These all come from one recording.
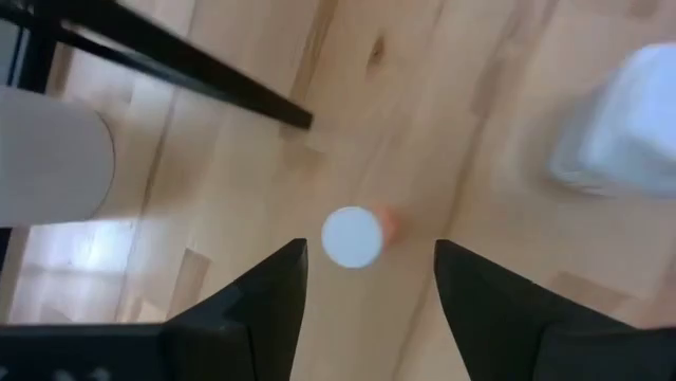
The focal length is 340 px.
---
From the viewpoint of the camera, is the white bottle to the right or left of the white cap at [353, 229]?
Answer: Right.
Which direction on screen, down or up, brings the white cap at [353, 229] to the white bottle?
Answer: Up.
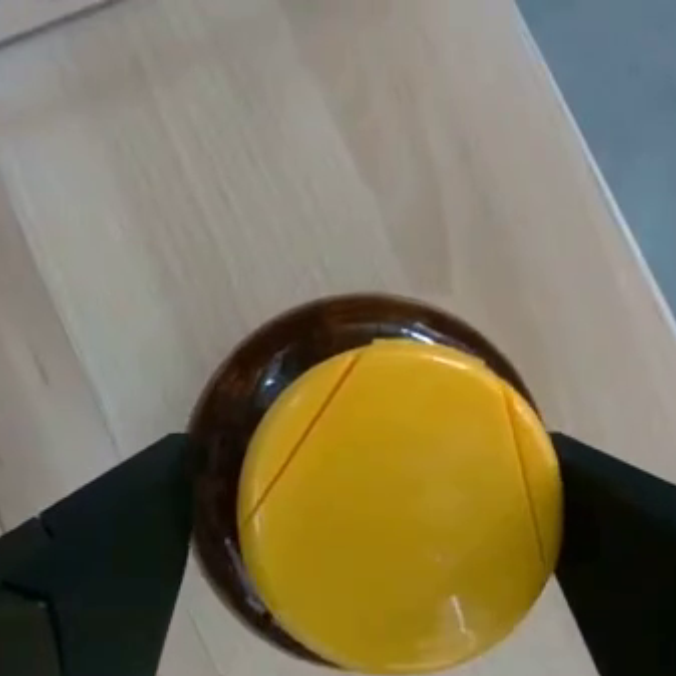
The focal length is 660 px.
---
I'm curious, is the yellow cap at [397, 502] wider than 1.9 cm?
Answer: Yes.
